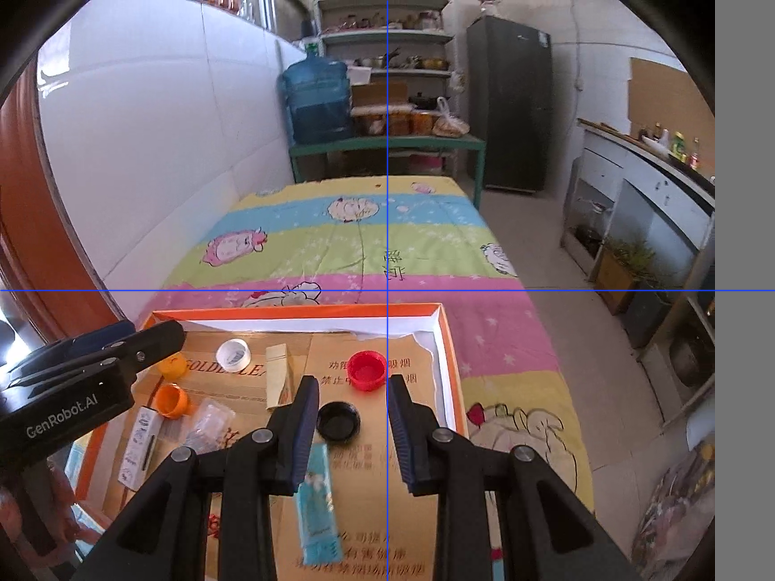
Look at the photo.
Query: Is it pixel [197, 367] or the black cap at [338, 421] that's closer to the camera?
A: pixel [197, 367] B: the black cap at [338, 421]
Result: B
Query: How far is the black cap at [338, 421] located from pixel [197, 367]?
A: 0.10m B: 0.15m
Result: B
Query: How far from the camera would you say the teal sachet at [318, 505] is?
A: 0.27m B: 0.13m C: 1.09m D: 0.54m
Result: B
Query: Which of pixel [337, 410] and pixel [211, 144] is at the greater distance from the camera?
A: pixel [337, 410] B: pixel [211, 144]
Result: B
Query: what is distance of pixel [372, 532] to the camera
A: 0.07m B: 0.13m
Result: B
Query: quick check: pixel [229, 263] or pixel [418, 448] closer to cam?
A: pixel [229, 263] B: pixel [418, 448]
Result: B
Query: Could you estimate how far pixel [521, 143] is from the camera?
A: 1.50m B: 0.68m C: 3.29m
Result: A
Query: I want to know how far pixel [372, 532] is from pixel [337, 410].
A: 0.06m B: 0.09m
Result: B
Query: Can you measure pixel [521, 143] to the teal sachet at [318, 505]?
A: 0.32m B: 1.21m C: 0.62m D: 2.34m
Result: D
